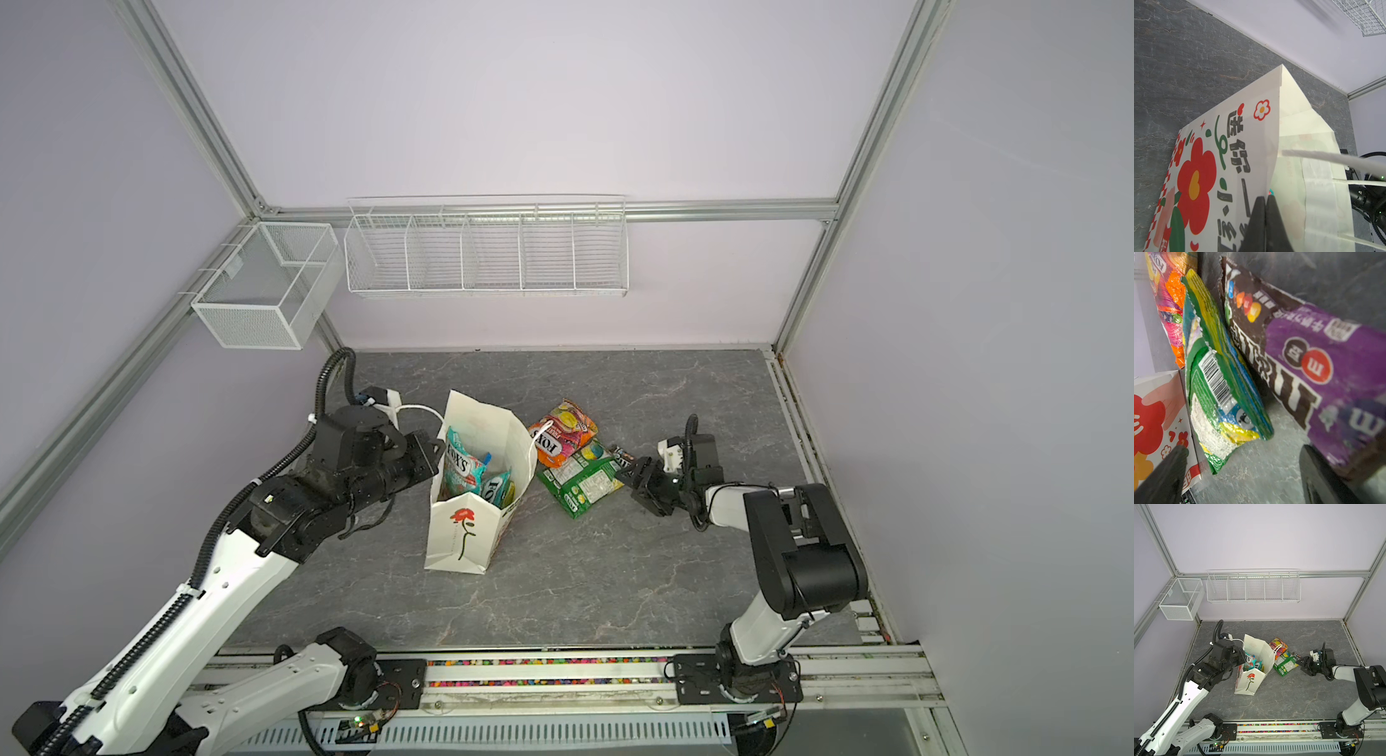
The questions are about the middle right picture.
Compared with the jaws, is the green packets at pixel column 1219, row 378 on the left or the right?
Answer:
Looks like left.
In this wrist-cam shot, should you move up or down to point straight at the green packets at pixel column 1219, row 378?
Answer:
Should be up.
